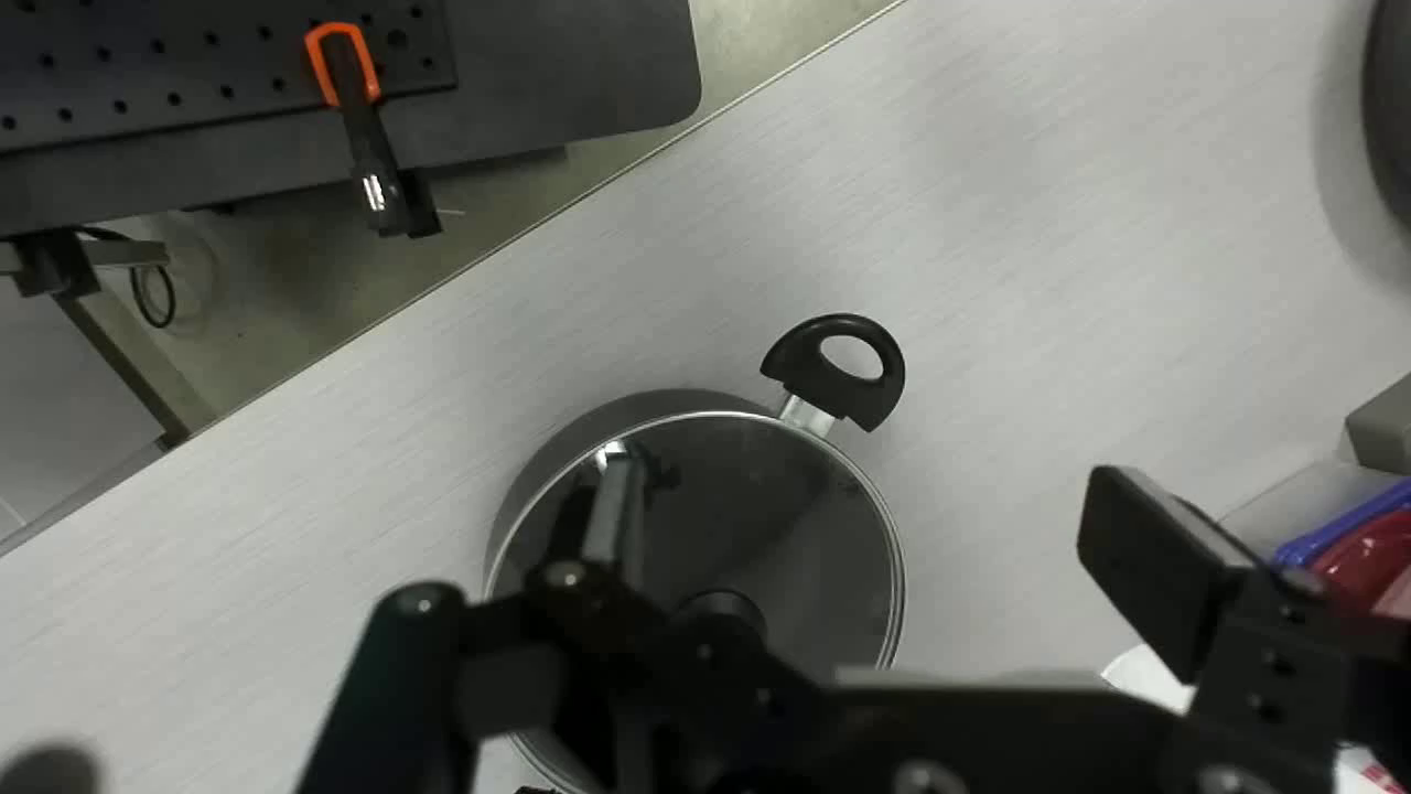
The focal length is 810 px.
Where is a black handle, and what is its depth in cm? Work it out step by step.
Position in the image: (827, 394)
Edges: (787, 333), (901, 394)
Span in pixels = √((901 - 787)² + (394 - 333)²) = 129 px
Physical span ≈ 7.4 cm
Depth = focal length · physical span / span in pixels = 810 · 7.4 / 129 = 46.5 cm
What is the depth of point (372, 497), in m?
0.519
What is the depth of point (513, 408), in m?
0.526
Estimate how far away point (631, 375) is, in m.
0.538
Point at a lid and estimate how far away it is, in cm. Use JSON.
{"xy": [810, 530], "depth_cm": 46.5}
